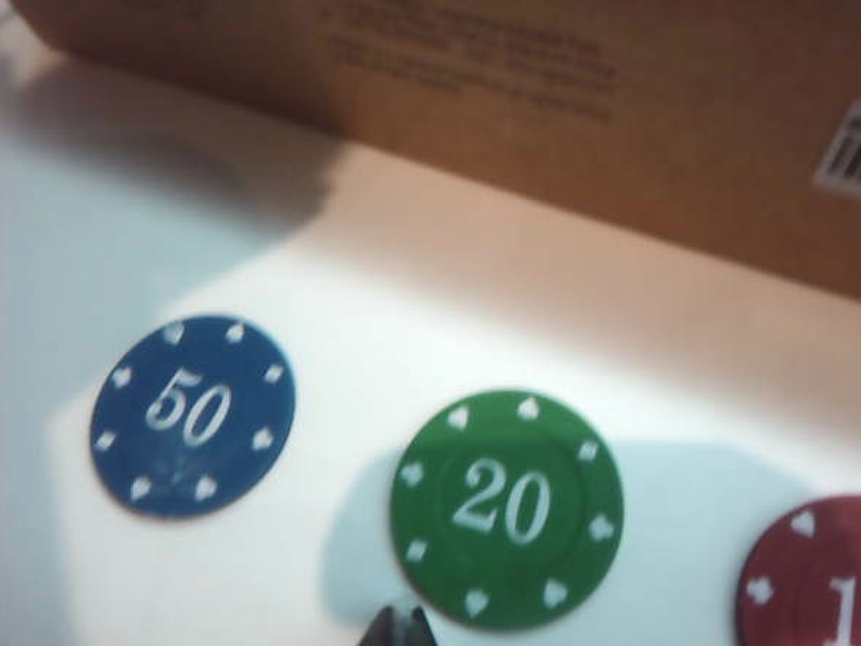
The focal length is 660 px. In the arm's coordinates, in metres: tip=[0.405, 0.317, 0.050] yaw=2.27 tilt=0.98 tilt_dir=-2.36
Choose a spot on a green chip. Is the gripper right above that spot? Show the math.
Green chip: at (508, 507)
Going straight down, the gripper lands at: (416, 614)
Offset right in the picture ≈ 0.014 m
Offset up in the picture ≈ 0.017 m
Picture right, in the arm's axes = (cos(yaw), sin(yaw)) = (cos(2.27), sin(2.27)) = (-0.644, 0.765)
Picture up, in the arm's axes = (-sin(yaw), cos(yaw)) = (-0.765, -0.644)
Move = offset right · picture right + offset up · picture up = 0.014 · (-0.644, 0.765) + 0.017 · (-0.765, -0.644) = (-0.022, 0.000) m
Target = tip + move = (0.405, 0.317) + (-0.022, 0.000) = (0.383, 0.317) m
Length of the move = √((-0.022)² + 0.000²) = 0.022 m
Lined up (within 0.02 m)? 0.022 ≥ 0.02, so no
